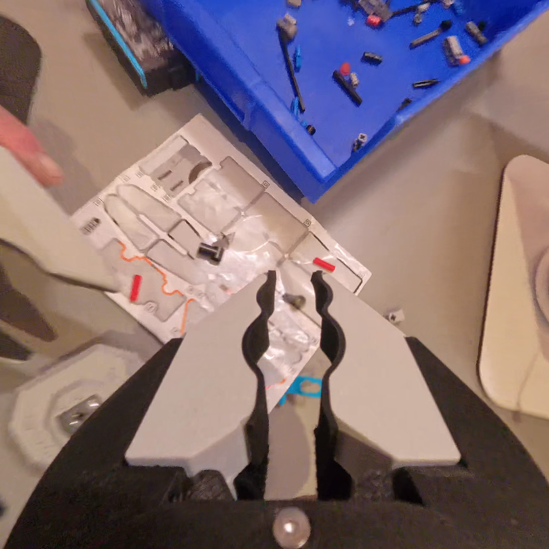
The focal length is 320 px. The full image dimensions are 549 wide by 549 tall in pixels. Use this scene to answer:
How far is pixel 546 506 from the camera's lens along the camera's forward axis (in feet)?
0.16

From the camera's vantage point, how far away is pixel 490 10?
1.023 ft

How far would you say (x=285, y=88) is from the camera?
0.845 feet

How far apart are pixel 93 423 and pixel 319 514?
0.168ft

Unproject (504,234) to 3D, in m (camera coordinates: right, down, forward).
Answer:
(0.199, -0.033, 0.271)

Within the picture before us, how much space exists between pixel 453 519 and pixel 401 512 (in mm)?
10

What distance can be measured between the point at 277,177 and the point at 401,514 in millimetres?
225

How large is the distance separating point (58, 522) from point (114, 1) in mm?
272

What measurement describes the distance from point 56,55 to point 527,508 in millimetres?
311

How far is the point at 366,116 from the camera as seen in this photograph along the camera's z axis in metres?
0.27

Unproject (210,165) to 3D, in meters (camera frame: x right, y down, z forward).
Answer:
(-0.043, -0.073, 0.234)

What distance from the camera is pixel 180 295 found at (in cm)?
20.8

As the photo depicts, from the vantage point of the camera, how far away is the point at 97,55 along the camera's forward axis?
235mm

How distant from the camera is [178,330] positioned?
202 millimetres

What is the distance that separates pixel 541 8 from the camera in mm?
180

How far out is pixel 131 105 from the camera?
23.3 centimetres

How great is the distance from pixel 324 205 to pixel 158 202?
11.6 cm

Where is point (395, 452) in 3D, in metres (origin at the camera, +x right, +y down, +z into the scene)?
(0.024, 0.036, 0.059)
